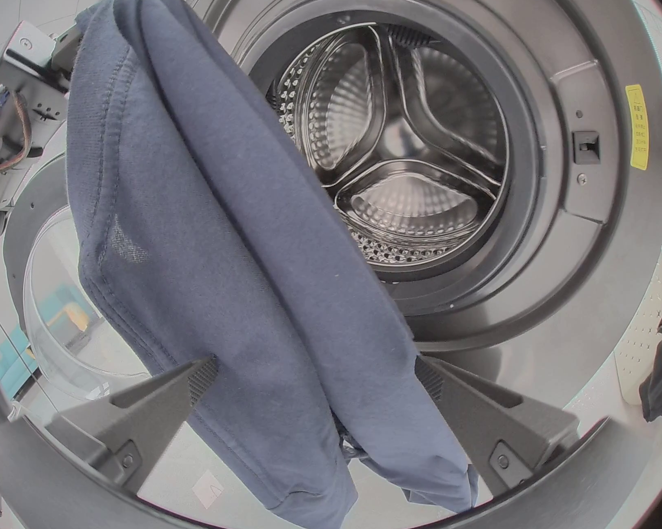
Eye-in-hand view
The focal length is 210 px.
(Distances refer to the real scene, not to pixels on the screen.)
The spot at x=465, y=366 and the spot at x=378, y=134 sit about 42.0 cm from each other.
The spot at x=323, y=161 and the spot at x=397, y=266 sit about 35.0 cm from each other.
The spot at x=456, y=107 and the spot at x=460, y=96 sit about 2.2 cm from each other.
